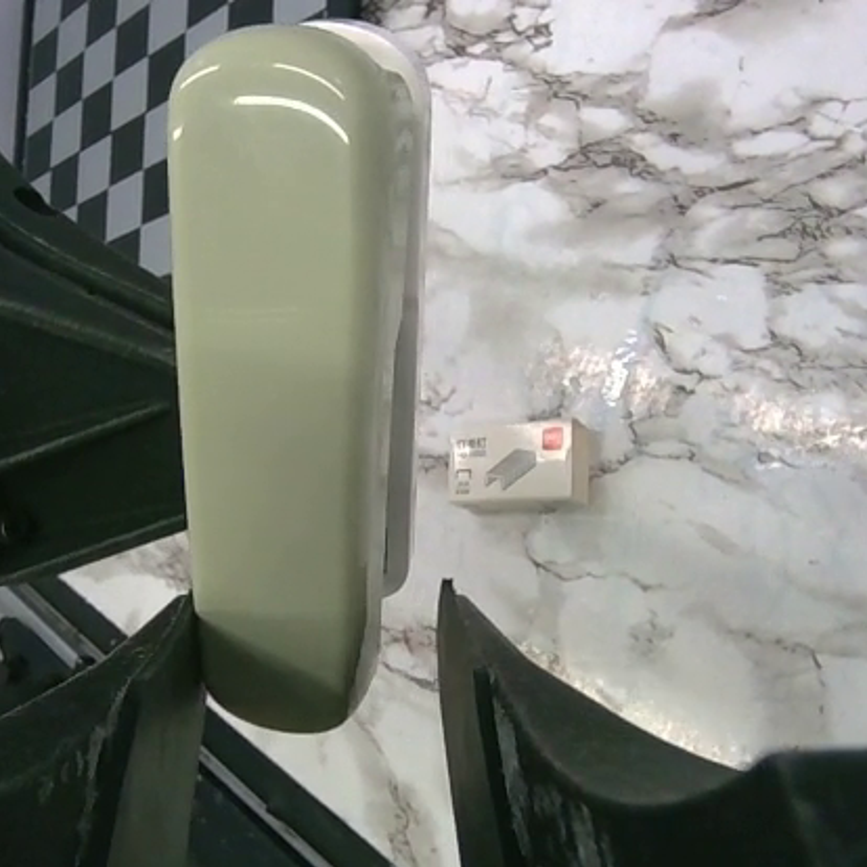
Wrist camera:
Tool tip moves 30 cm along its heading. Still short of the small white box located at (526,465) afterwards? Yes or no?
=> no
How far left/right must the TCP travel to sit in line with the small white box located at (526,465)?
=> It's 0.072 m right.
